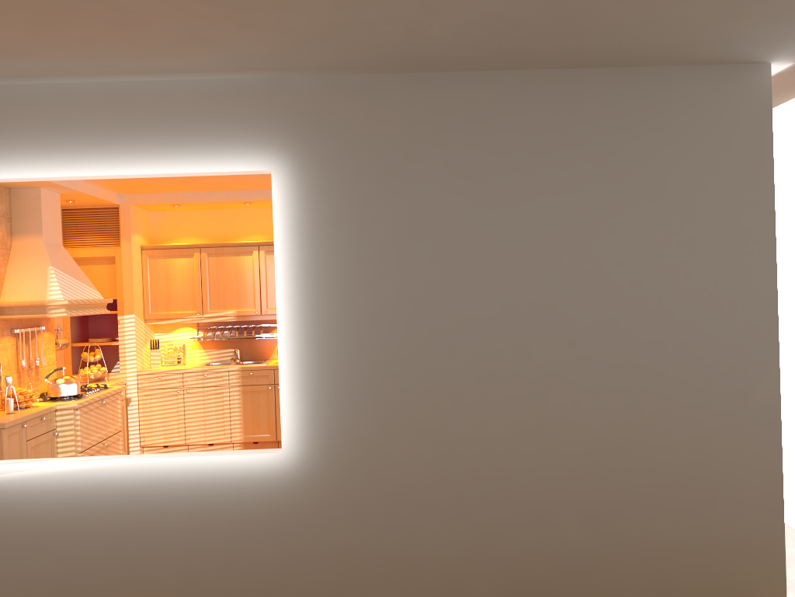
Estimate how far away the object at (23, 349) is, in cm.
560.5
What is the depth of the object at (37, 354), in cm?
586.0
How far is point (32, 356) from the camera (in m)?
5.756
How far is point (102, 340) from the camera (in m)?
6.933
